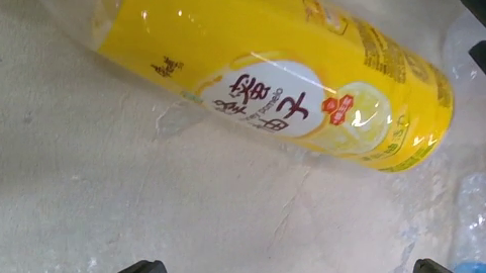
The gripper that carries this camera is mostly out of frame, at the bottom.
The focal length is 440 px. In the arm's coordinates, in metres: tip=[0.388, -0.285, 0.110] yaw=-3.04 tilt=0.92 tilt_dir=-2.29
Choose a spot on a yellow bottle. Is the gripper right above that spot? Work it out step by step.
Yellow bottle: pixel (179, 12)
Where the gripper would land: (161, 208)
Error right in the picture ≈ -0.013 m (measured in the arm's xy plane; from this camera angle, the point appears right of the landing spot)
Error up in the picture ≈ 0.083 m
Picture right, in the arm's axes = (cos(yaw), sin(yaw)) = (cos(-3.04), sin(-3.04)) = (-0.995, -0.101)
Picture up, in the arm's axes = (-sin(yaw), cos(yaw)) = (0.101, -0.995)
Move = error right × picture right + error up × picture up = -0.013 × (-0.995, -0.101) + 0.083 × (0.101, -0.995) = (0.021, -0.081) m
New position = tip + move = (0.388, -0.285) + (0.021, -0.081) = (0.409, -0.366) m
Length of the move = √(0.021² + (-0.081)²) = 0.084 m
Lined up (within 0.02 m)? 0.084 ≥ 0.02, so no
